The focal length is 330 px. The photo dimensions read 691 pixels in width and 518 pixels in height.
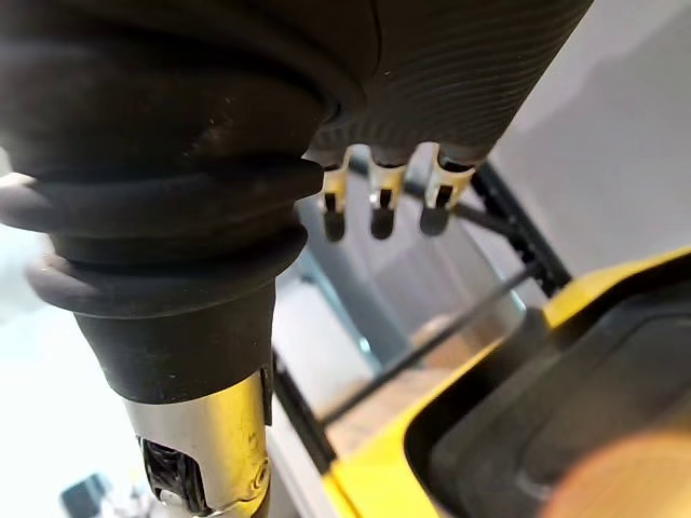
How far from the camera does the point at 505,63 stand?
0.071m

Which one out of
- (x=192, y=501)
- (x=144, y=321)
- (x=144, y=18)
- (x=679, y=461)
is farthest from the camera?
(x=679, y=461)

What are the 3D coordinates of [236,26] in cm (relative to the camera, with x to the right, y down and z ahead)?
(-1.3, -3.2, 4.3)

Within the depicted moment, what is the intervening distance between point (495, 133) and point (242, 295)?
0.288 ft

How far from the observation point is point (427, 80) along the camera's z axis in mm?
75

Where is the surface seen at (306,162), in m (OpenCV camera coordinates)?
(-0.006, -0.022, 0.065)

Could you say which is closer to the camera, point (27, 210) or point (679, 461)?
point (27, 210)

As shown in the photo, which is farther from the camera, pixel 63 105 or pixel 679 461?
pixel 679 461

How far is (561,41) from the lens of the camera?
0.227 ft

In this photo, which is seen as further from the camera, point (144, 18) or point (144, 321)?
point (144, 321)

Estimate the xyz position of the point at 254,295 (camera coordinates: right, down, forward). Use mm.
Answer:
(-18, 5, 69)

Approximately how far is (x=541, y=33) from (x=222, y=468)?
12.9 centimetres

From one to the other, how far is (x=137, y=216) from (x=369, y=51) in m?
0.050

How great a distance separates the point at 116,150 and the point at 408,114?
70 mm

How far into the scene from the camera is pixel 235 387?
79 mm

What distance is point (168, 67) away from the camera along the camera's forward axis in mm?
41

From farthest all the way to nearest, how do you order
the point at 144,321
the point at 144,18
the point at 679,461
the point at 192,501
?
the point at 679,461 > the point at 192,501 > the point at 144,321 > the point at 144,18

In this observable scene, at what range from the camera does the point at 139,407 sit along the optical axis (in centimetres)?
7.5

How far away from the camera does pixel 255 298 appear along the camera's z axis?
70 mm

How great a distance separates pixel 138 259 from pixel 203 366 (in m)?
0.028

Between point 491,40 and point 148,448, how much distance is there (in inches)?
4.78

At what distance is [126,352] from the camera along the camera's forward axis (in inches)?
2.56

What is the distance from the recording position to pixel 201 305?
0.059 meters
